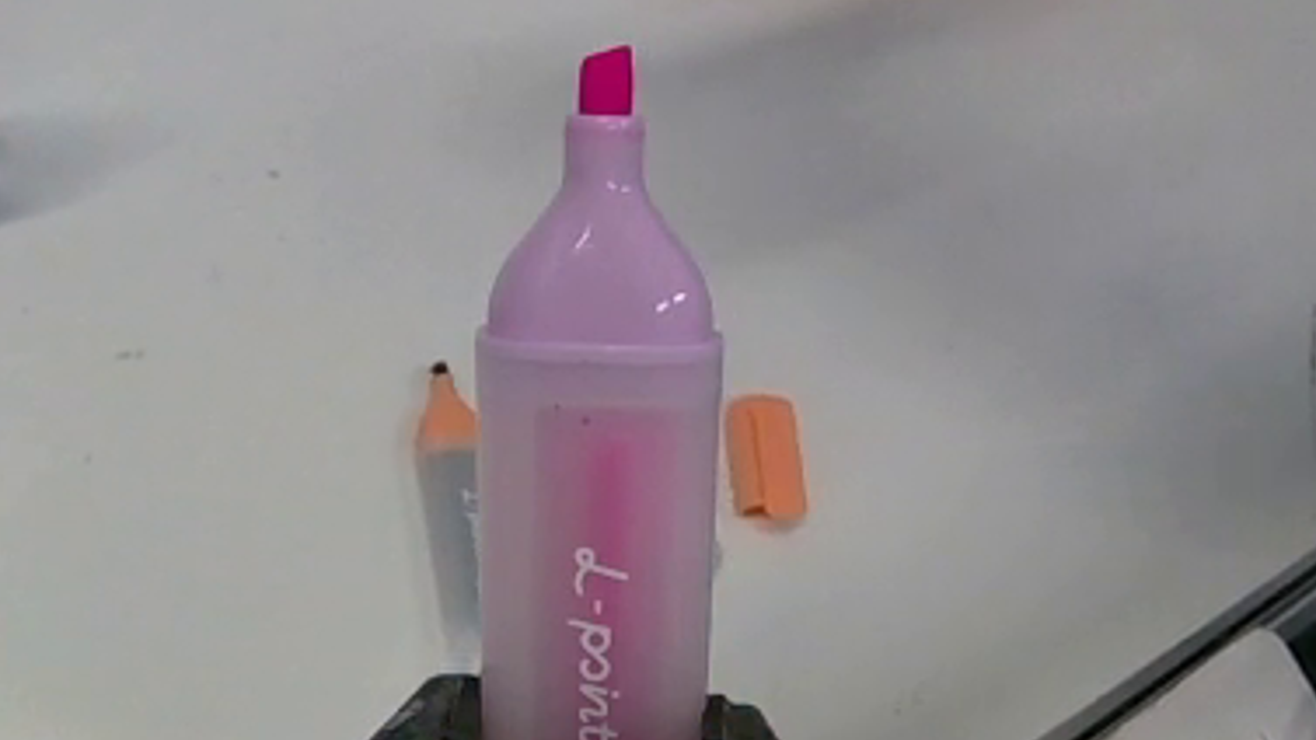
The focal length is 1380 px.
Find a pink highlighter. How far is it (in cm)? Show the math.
Location: (598, 343)
Edge pixels: (483, 544), (710, 544)
Size in pixels = 710 - 483 = 227 px
Real size ~ 2.2 cm
Distance from the camera = focal length * real size / size in pixels = 1380 * 2.2 / 227 = 13.4 cm
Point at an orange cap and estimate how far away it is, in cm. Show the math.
Location: (762, 424)
Edge pixels: (758, 394), (773, 523)
Size in pixels = sqrt((773 - 758)**2 + (523 - 394)**2) = 130 px
Real size ~ 4.4 cm
Distance from the camera = focal length * real size / size in pixels = 1380 * 4.4 / 130 = 46.7 cm
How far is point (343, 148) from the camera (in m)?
0.44
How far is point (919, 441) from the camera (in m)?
0.49
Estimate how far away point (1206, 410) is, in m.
0.54
